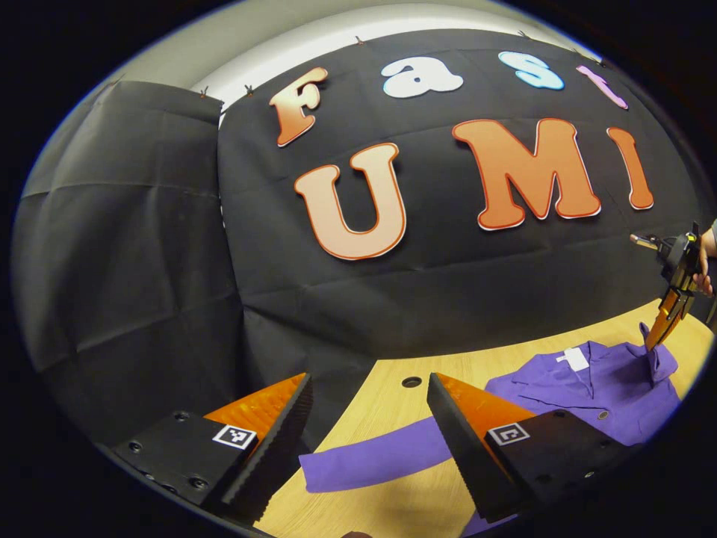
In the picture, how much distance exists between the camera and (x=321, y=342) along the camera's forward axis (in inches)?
28.23

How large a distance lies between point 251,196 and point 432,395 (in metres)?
0.728

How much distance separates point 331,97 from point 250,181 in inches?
14.76

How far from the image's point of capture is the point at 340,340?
27.46 inches

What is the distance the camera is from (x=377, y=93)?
45.1 centimetres

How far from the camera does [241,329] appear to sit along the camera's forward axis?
2.443 feet

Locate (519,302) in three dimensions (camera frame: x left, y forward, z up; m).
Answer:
(-0.394, 0.485, -0.093)

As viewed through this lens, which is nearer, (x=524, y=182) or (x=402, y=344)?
(x=524, y=182)

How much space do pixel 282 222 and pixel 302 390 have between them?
601mm

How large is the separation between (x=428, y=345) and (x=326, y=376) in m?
0.383

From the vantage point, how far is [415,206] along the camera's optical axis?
509mm

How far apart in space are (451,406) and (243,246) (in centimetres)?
74.2

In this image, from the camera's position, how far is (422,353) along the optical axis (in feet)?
2.033

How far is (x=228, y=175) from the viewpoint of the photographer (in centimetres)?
65.1

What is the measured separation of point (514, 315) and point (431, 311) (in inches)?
8.79

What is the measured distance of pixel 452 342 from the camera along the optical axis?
57.5 centimetres

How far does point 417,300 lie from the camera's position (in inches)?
22.64

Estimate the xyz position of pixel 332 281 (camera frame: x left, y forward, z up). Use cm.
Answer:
(7.0, 64.1, -3.8)

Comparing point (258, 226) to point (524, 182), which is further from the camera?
point (258, 226)

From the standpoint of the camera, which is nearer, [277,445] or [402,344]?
[277,445]

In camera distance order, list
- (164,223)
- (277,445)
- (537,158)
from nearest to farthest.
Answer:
(277,445)
(537,158)
(164,223)

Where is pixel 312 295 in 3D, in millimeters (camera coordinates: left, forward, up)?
(131, 666, -85)

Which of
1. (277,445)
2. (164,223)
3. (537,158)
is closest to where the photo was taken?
(277,445)
